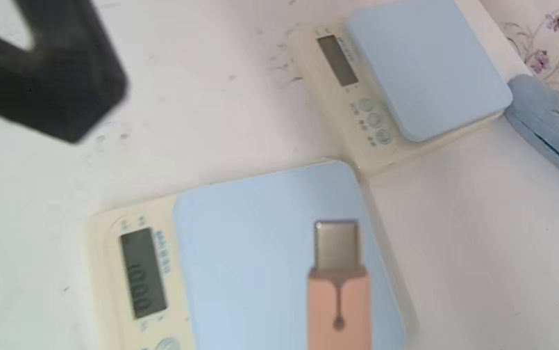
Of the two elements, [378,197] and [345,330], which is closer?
[345,330]

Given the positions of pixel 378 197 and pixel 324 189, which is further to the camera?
pixel 378 197

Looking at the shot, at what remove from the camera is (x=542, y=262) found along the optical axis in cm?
38.0

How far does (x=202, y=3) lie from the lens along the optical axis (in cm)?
39.6

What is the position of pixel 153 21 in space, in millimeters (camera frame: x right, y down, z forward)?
(-99, -116, 380)

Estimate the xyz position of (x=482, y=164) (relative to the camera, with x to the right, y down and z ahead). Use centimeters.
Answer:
(18.5, -0.9, 40.3)

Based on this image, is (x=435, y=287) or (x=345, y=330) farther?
(x=435, y=287)

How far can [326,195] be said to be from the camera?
0.320m

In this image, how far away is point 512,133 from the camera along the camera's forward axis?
0.426 metres

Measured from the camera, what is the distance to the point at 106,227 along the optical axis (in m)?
0.298

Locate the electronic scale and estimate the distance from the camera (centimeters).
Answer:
(256, 302), 28.7 centimeters

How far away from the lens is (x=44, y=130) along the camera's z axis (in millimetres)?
86

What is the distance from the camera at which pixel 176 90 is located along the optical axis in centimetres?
36.2

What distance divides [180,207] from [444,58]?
0.255 m

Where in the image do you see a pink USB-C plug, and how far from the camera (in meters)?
(336,281), 0.078 meters

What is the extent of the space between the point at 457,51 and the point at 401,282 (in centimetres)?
19.9

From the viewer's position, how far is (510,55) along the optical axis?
46.6cm

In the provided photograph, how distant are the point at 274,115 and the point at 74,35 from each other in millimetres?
297

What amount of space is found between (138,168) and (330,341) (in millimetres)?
276
